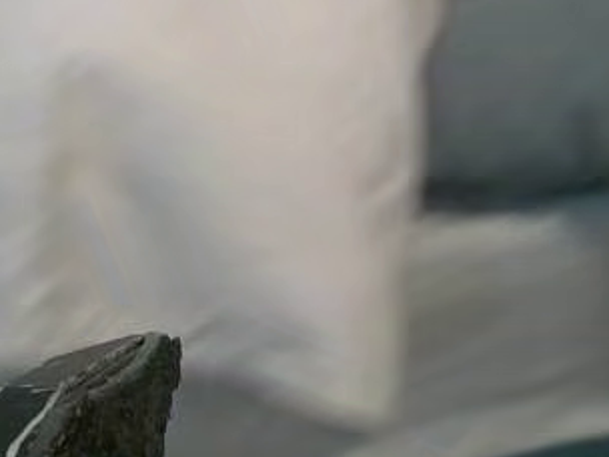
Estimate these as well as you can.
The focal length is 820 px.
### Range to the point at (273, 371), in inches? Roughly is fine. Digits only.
14

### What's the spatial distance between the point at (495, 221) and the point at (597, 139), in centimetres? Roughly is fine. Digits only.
8

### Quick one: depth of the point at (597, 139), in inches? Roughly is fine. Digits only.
17

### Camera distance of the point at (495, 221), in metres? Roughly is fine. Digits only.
0.47

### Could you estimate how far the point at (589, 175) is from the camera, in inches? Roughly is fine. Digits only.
17

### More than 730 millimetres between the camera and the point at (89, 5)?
No

